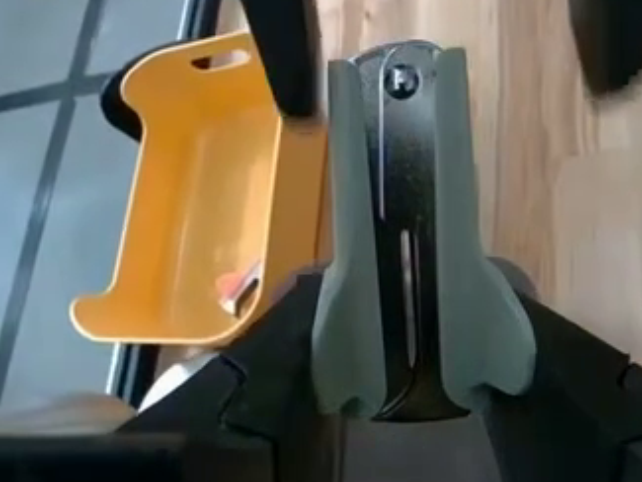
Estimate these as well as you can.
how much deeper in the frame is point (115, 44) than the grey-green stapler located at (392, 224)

194.5 centimeters

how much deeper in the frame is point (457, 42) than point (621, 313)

10.1 centimeters

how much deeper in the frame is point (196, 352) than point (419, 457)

7.1 centimeters

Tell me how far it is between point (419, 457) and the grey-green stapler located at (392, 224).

29.5 centimeters

